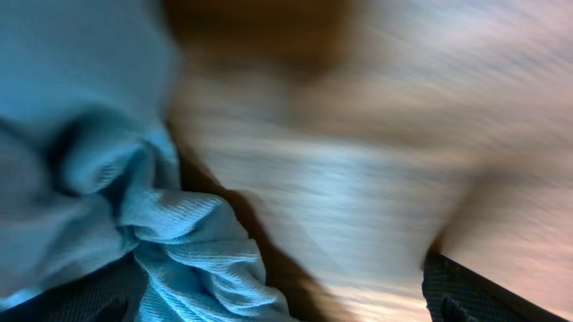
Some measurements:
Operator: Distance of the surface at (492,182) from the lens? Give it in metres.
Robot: 0.074 metres
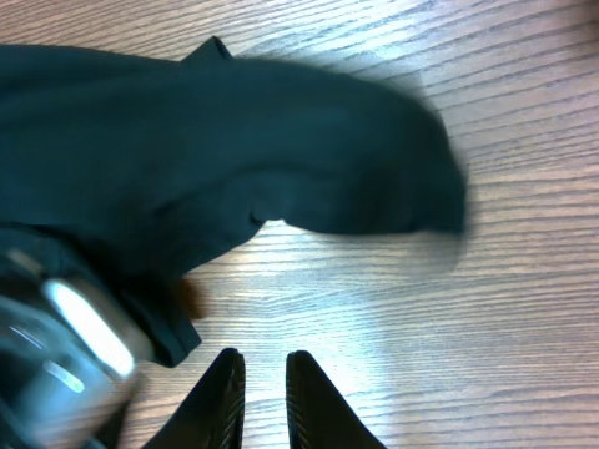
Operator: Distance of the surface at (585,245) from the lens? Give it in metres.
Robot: 0.289 metres
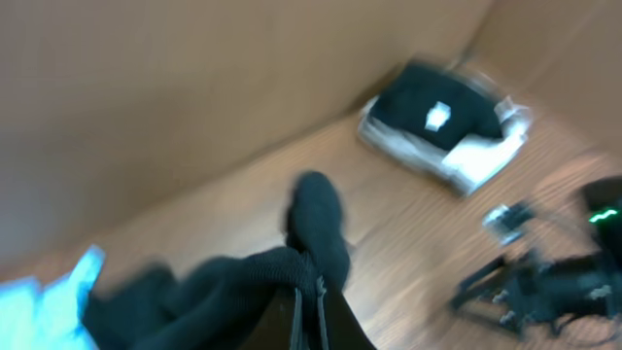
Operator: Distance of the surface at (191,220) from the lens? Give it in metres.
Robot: 0.583 metres
